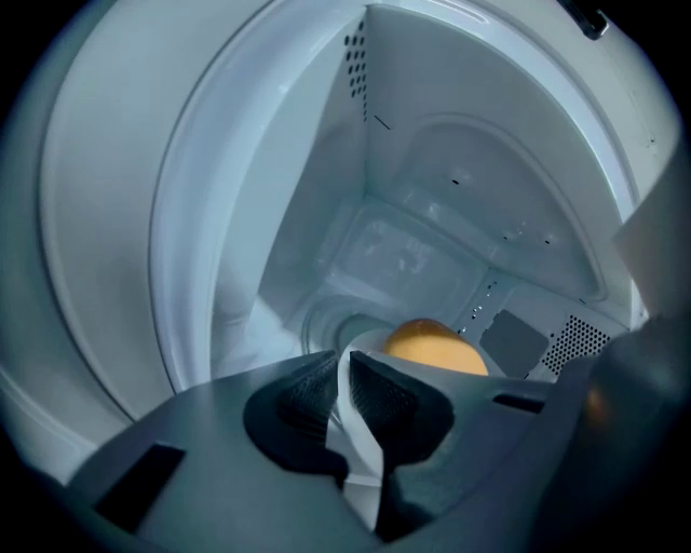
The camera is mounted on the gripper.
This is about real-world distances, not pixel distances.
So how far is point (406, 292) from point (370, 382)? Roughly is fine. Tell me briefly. Straight-line distance, point (406, 292) to point (370, 382): 24 cm.
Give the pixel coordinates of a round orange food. (432, 347)
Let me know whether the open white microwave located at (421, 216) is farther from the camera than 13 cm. Yes
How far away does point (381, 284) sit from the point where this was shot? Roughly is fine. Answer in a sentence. The z-distance from the camera to point (381, 284) is 30 cm.
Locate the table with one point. I don't see the table anywhere in the frame.
